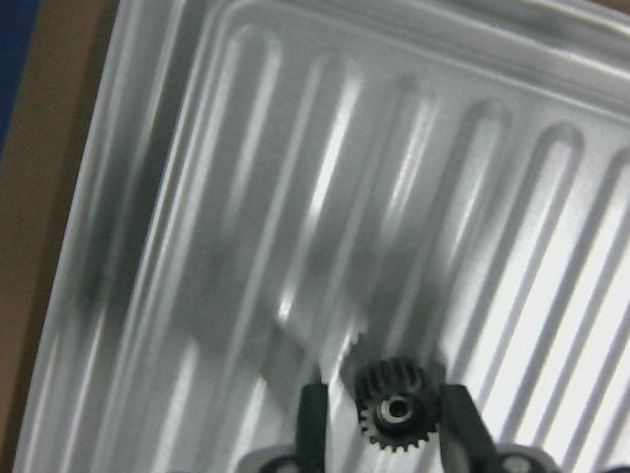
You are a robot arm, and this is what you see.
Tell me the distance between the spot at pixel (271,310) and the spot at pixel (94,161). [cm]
5.7 cm.
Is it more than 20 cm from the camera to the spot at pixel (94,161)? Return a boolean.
False
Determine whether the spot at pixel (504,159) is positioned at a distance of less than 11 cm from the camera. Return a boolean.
False
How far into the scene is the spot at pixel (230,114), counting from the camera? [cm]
14.2 cm.
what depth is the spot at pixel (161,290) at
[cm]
15.2 cm.
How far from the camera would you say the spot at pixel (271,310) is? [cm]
15.4 cm.
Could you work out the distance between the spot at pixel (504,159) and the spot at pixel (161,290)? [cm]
9.5 cm.
